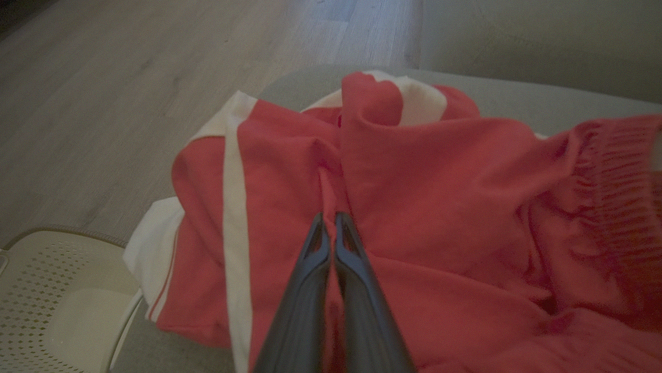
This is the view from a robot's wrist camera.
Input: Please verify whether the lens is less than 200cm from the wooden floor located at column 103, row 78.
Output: Yep
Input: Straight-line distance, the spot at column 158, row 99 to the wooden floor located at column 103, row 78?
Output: Approx. 28.4cm
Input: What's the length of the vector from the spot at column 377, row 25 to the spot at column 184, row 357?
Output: Approx. 111.9cm
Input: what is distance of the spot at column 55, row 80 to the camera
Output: Approx. 87.1cm
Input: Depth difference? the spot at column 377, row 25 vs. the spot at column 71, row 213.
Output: Approx. 31.6cm
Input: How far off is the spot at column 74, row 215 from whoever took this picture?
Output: Approx. 62.0cm
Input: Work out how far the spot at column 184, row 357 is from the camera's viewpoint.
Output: Approx. 13.8cm
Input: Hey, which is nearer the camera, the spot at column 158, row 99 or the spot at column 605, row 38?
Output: The spot at column 605, row 38
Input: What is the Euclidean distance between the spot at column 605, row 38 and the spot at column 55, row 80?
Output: Approx. 152.8cm
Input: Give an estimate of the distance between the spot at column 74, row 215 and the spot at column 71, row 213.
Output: Approx. 1.2cm
